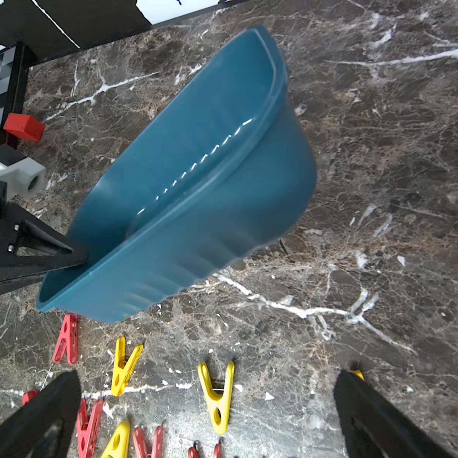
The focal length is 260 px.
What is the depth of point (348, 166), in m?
0.258
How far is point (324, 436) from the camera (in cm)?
21.7
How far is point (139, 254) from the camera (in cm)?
15.8
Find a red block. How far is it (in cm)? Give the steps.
Pixel: (24, 127)
Edges: (6, 119), (42, 134)
Size in pixels = √((42 − 6)² + (134 − 119)²) = 39 px
Real size ≈ 6.3 cm
Depth = focal length × real size / size in pixels = 260 × 6.3 / 39 = 42.0 cm
